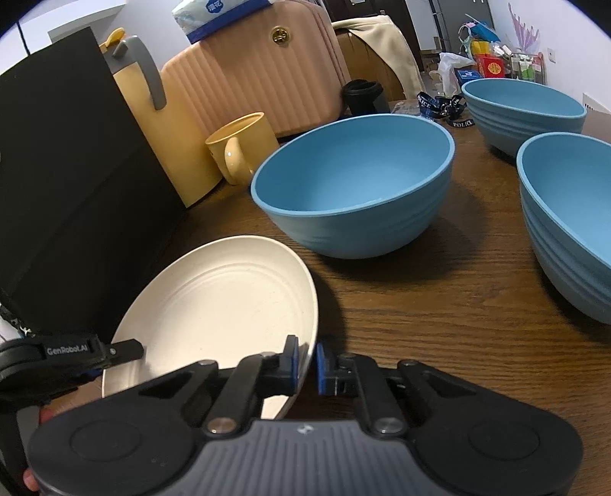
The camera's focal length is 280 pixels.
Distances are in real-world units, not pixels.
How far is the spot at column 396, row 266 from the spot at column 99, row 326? 30 centimetres.
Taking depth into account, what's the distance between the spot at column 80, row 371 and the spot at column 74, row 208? 17 centimetres.
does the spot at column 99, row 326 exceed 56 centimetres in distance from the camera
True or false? False.
